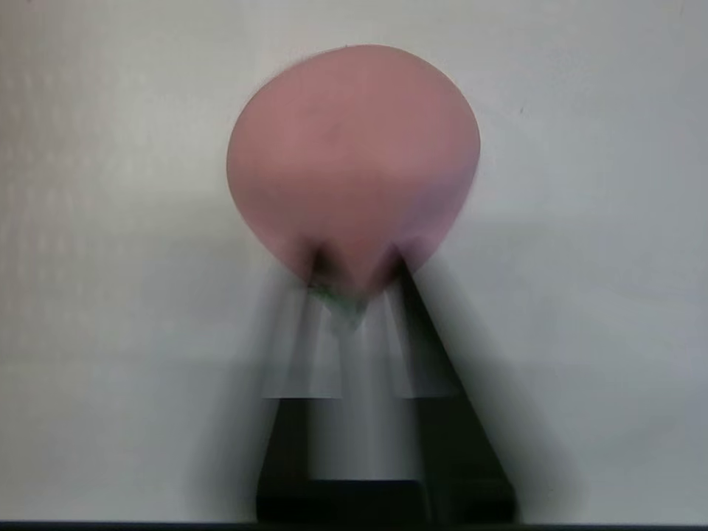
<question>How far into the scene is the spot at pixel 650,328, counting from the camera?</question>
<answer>Maybe 16.5 centimetres.</answer>
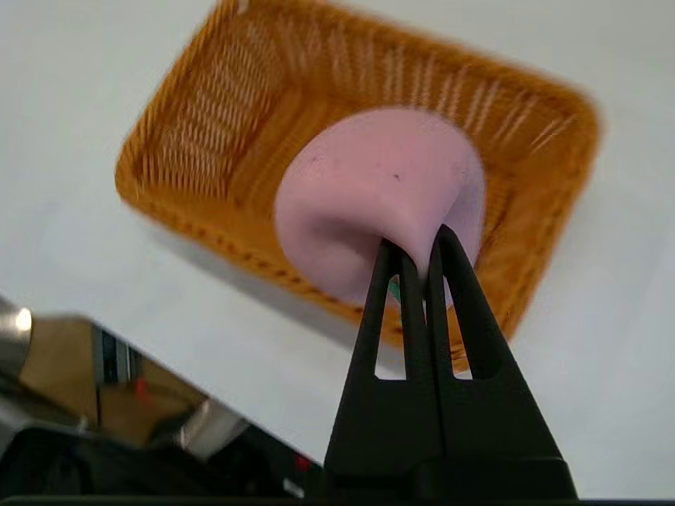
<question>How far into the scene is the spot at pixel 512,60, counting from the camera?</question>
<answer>Maybe 37.0 centimetres.</answer>
